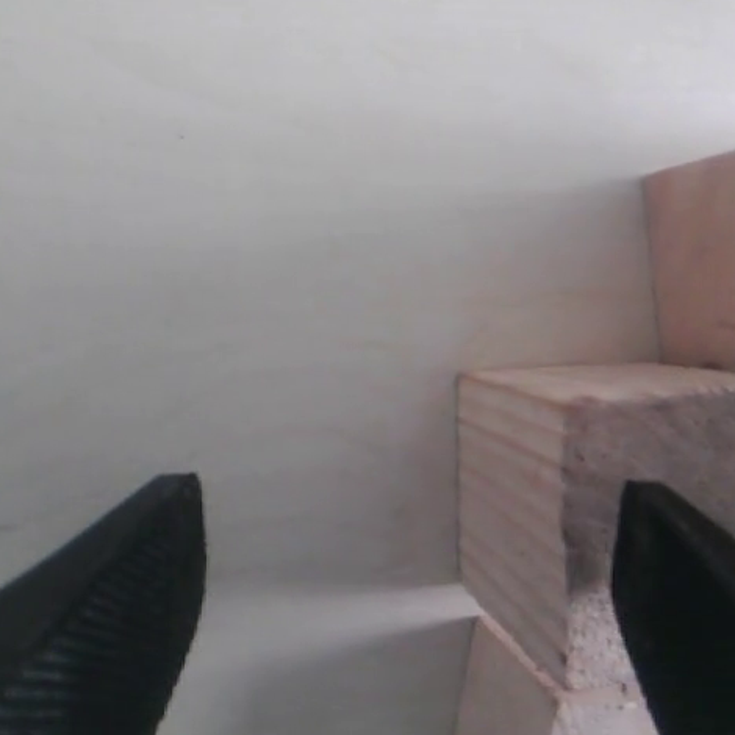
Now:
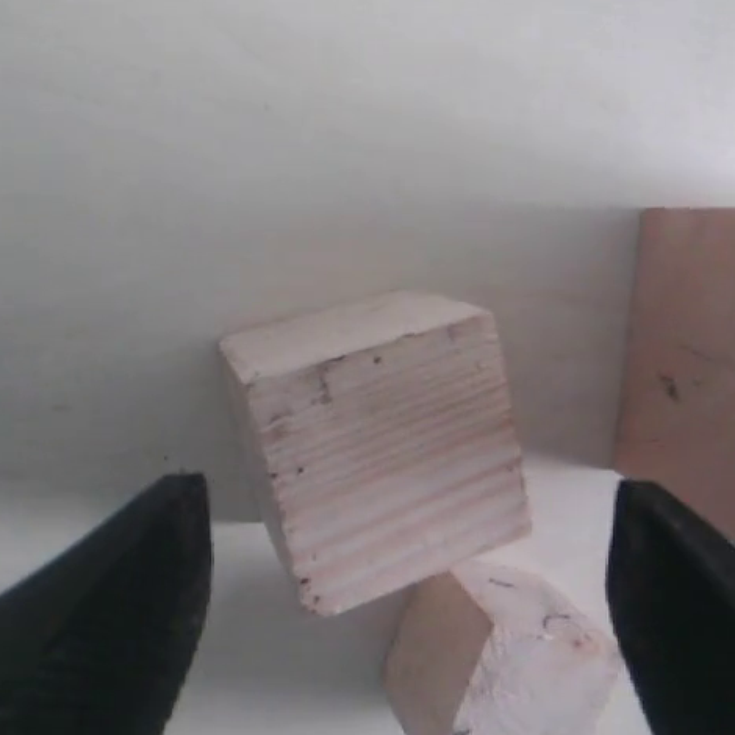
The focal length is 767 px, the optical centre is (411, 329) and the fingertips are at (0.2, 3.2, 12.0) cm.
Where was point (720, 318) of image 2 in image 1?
out of view
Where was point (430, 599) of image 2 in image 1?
[485, 671]
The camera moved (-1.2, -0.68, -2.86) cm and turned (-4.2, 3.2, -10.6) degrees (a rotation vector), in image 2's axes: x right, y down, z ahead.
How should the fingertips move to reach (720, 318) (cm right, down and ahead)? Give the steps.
Match in image 1: out of view, so can't triangulate
Estimated depth ≈ 18.9 cm
Right of the camera = (x - centre x) × depth / focal length = (720 - 411) × 18.9 / 767 = 7.6 cm
Down from the camera = (y - centre y) × depth / focal length = (318 - 329) × 18.9 / 767 = -0.3 cm
From the fingertips = (right, down, depth) - fingertips = (7.6, -0.3, 18.9) - (0.2, 3.2, 12.0) = (7.4, -3.5, 6.9) cm
Between the fingers? no
